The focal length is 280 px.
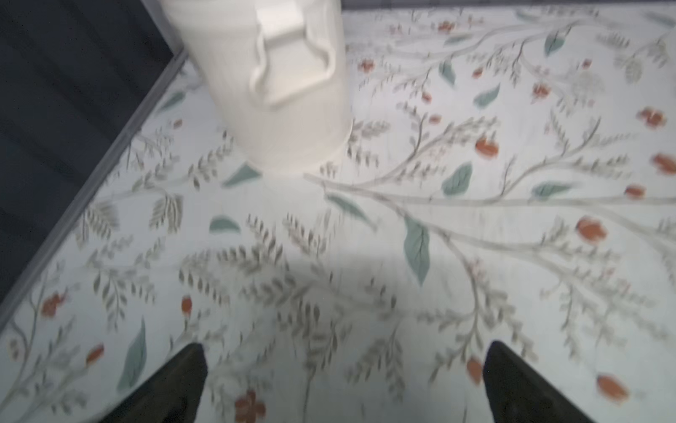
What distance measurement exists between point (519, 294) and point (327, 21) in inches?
6.36

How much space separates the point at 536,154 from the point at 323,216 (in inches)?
5.82

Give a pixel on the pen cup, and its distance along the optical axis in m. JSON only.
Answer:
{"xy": [262, 62], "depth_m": 0.125}

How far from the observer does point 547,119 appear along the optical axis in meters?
0.199

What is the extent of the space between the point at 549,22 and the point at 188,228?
13.69 inches

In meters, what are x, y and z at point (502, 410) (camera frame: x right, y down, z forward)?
(0.050, 0.056, 0.087)

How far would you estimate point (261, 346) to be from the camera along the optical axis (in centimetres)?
15.0

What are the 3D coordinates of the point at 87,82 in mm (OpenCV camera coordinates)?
(-248, -120, 279)

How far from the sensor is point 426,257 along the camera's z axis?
0.531ft

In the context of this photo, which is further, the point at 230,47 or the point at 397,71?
the point at 397,71

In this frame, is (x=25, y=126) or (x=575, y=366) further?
(x=25, y=126)

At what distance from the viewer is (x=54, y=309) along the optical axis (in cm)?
17.2

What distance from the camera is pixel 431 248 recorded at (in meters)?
0.164

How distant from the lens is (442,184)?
0.183 metres

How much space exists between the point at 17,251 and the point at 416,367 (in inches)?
12.33

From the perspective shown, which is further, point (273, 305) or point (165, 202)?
point (165, 202)

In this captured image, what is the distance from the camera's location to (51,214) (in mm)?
258

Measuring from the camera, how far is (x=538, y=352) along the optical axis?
0.135 metres
